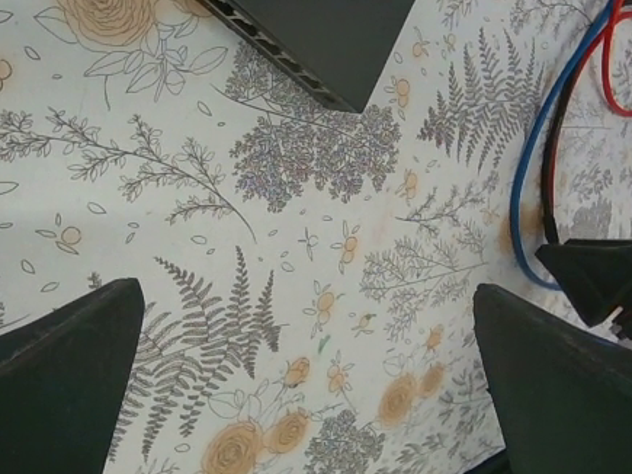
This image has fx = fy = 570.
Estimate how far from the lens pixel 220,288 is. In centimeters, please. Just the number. 27.8
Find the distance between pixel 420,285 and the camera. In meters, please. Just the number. 0.398
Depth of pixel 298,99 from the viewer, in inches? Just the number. 11.0
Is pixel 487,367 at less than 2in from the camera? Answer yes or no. no
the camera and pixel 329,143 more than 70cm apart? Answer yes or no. no
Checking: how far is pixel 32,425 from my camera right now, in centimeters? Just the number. 9.3
